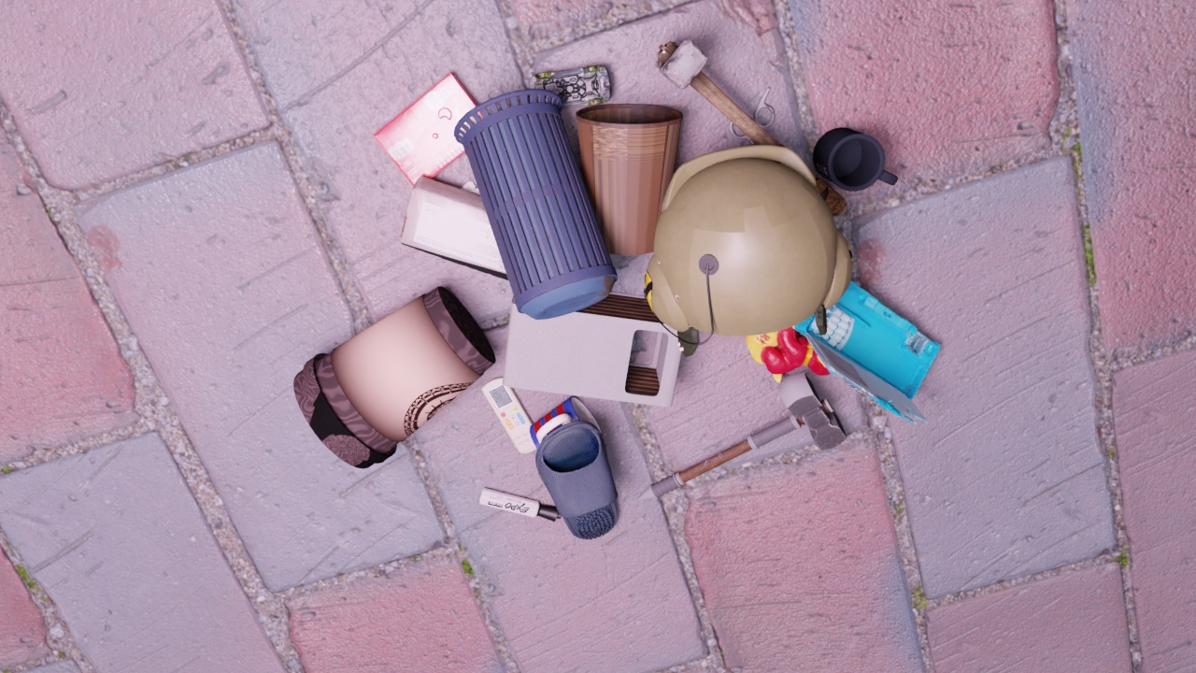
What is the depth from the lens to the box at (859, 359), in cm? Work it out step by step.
Opposite edges: (794, 326), (925, 420)
Real size parallel to the image plane ≈ 21.6 cm
Size in the image = √((925 − 794)² + (420 − 326)²) = 161 px
Focal length ≈ 860 px
Depth = focal length × real size / size in the image = 860 × 21.6 / 161 = 115.4 cm
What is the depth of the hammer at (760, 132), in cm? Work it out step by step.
Opposite edges: (659, 47), (841, 214)
Real size parallel to the image plane ≈ 31.0 cm
Size in the image = √((841 − 659)² + (214 − 47)²) = 247 px
Depth = focal length × real size / size in the image = 860 × 31.0 / 247 = 107.9 cm
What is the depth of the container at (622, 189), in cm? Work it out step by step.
Opposite edges: (628, 103), (628, 255)
Real size parallel to the image plane ≈ 19.4 cm
Size in the image = 255 − 103 = 152 px
Depth = focal length × real size / size in the image = 860 × 19.4 / 152 = 109.8 cm
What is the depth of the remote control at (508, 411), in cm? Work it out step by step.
Opposite edges: (491, 380), (533, 451)
Real size parallel to the image plane ≈ 12.1 cm
Size in the image = √((533 − 491)² + (451 − 380)²) = 82 px
Depth = focal length × real size / size in the image = 860 × 12.1 / 82 = 126.9 cm
